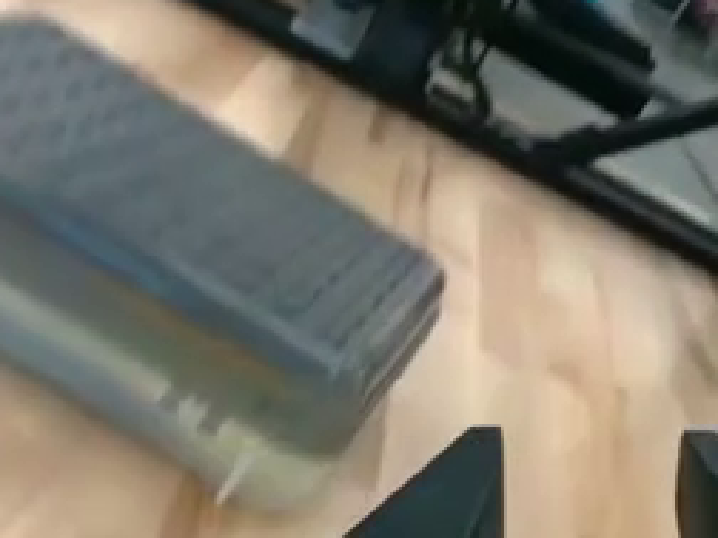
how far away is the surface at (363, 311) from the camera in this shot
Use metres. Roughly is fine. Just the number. 0.27
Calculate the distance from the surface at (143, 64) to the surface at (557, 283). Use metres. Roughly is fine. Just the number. 0.23
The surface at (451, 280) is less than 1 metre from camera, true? yes
